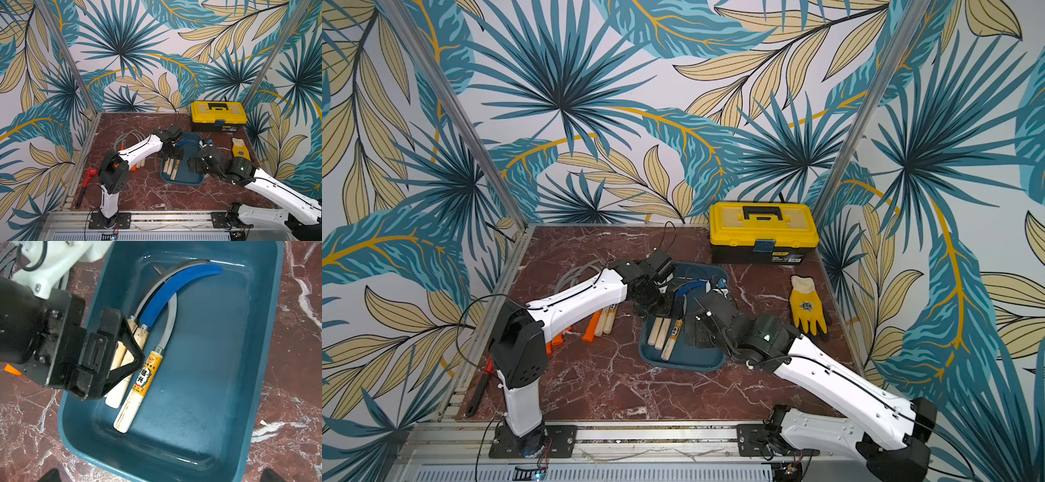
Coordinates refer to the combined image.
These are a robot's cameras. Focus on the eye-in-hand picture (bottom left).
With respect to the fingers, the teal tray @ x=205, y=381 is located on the right.
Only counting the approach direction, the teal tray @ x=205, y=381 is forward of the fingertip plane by 21 cm.
